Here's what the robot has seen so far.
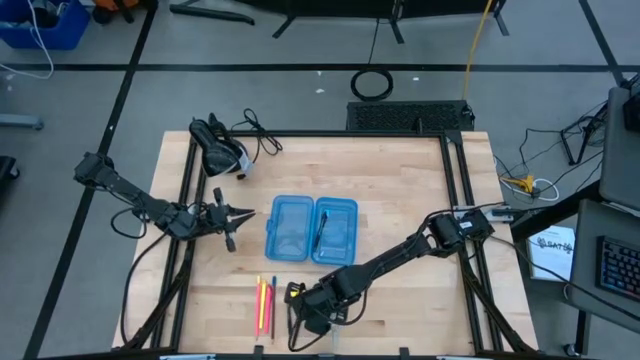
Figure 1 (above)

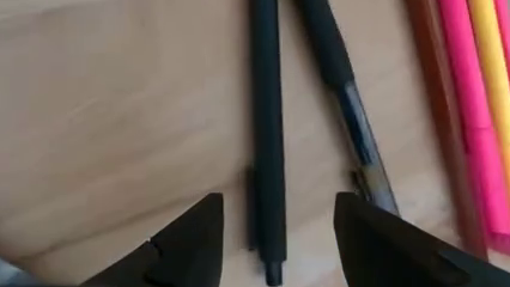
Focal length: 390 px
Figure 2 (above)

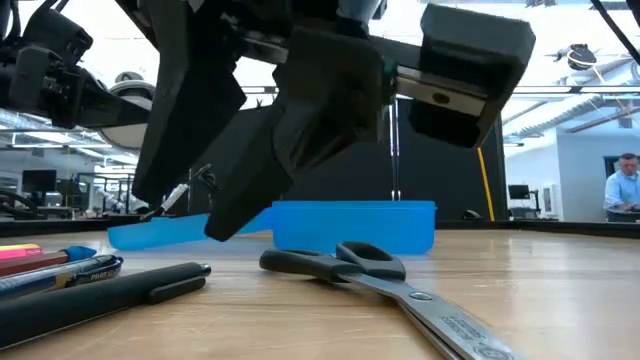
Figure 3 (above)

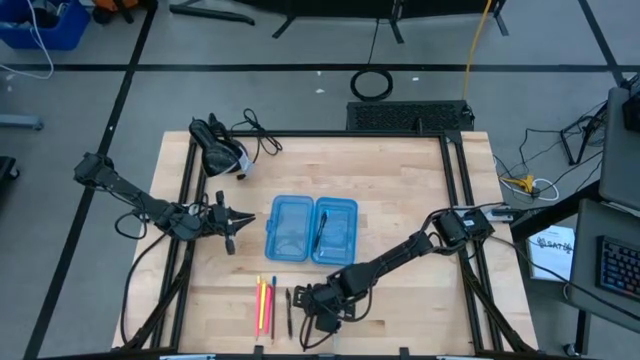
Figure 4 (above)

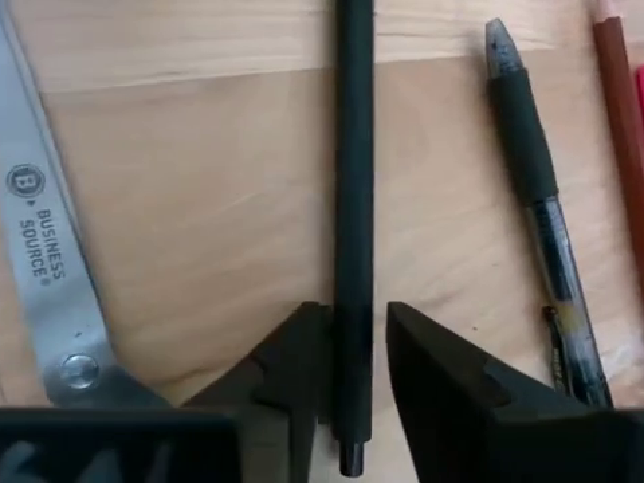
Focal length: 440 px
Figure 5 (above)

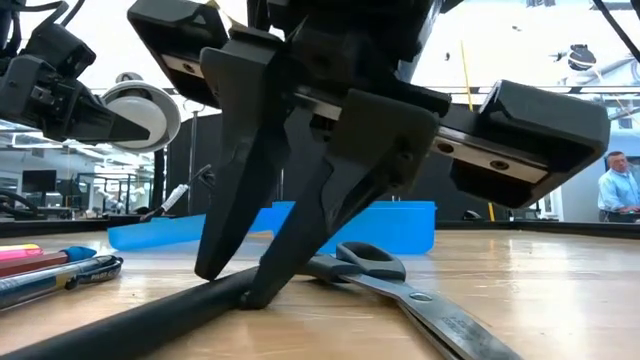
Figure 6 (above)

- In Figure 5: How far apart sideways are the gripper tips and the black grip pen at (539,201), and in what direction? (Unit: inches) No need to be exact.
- Right 2 in.
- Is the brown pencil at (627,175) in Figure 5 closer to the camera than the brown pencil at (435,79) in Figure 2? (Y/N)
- Y.
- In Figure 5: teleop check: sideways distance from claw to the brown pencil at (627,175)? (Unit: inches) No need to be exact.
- Right 3 in.
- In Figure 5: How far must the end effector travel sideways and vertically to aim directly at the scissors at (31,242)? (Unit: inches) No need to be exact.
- Left 2 in, up 1 in.
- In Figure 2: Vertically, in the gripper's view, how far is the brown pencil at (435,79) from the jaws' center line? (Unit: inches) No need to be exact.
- Up 1 in.
